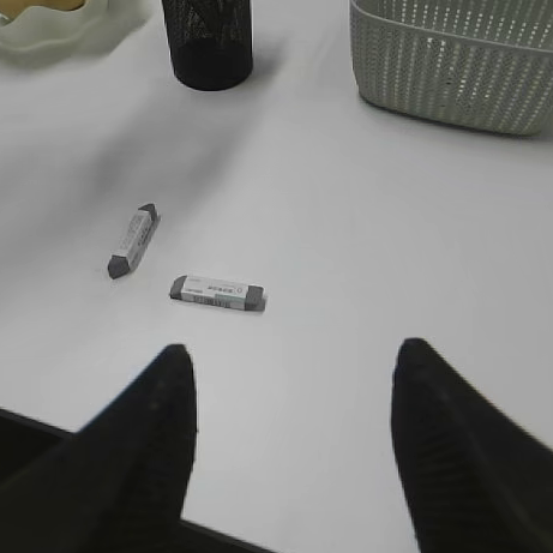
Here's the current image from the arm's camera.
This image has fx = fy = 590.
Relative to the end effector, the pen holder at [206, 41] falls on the left.
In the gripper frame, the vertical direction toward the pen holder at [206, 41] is up.
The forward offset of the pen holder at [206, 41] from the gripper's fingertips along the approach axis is 435 mm.
